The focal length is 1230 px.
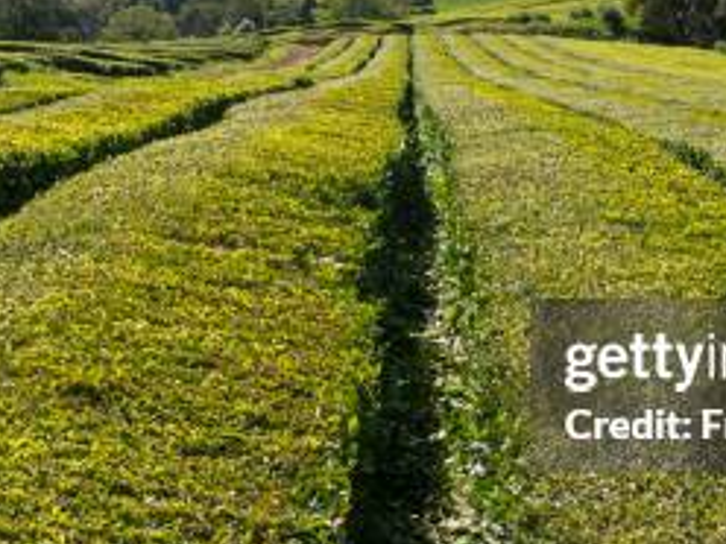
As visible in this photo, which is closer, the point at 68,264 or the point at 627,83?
the point at 68,264

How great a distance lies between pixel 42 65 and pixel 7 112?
28.0 metres

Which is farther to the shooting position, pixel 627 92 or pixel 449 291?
pixel 627 92

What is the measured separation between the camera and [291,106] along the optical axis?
37529 mm

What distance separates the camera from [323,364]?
1253 cm

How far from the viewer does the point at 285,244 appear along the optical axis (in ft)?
57.0

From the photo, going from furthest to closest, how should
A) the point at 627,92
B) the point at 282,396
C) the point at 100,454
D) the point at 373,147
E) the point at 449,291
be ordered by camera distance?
the point at 627,92 → the point at 373,147 → the point at 449,291 → the point at 282,396 → the point at 100,454

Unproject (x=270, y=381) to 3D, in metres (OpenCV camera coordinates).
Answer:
(-0.87, 1.03, 11.77)

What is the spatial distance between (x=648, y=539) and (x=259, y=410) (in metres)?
3.62

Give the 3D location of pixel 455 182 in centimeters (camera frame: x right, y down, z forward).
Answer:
(189, -184, 2506)

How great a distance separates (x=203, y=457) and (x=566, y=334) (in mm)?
5046

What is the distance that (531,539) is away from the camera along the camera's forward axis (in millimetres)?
9645

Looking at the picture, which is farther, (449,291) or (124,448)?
(449,291)

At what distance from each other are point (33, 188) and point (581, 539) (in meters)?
16.1

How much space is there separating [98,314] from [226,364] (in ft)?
5.60

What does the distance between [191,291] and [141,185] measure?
6.43 meters

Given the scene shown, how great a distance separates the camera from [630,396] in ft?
39.5

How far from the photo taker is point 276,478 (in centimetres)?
978

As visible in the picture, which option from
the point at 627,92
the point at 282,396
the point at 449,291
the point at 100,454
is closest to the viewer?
the point at 100,454

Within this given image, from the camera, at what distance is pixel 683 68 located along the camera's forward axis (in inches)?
2827

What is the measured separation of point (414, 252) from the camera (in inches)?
836

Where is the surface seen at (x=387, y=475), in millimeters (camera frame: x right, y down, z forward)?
(247, 1997, 12292)

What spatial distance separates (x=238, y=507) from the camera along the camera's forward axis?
9.22m
